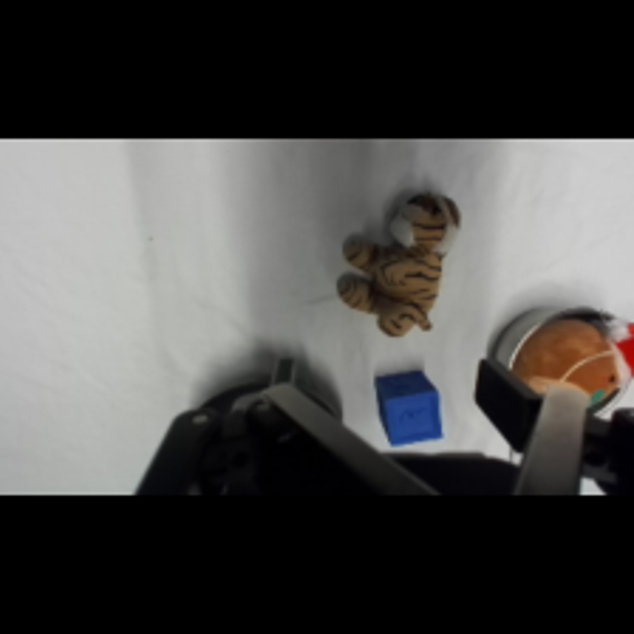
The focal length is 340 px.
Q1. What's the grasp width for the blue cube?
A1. ~5.7 cm

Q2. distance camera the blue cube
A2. ~34.7 cm

